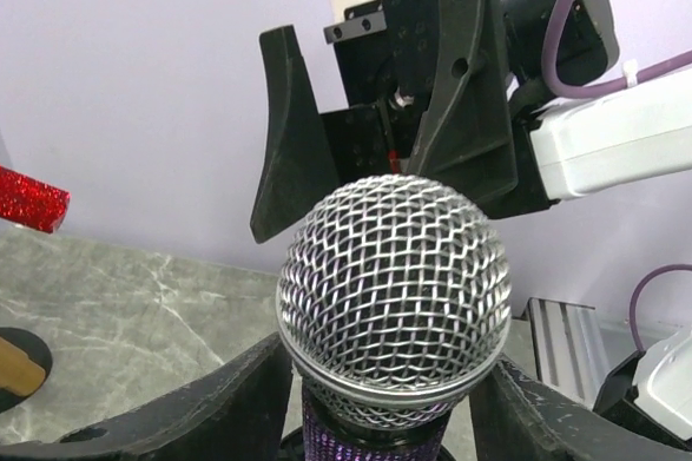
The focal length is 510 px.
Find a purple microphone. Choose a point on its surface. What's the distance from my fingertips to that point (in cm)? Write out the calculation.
Where the fingertips would meet: pixel (379, 346), depth ≈ 14.9 cm
Purple microphone: pixel (393, 288), depth ≈ 9.3 cm
Ahead = object depth − fingertip depth = 9.3 − 14.9 = -5.6 cm
Right of the fingertips ≈ 0.5 cm
Down from the fingertips ≈ -1.7 cm
Distance = √(ahead² + right² + down²) = √((-5.6)² + 0.5² + (-1.7)²) = 5.9 cm
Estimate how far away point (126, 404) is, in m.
0.49
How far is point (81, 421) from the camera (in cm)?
47.0
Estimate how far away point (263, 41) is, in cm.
28.8
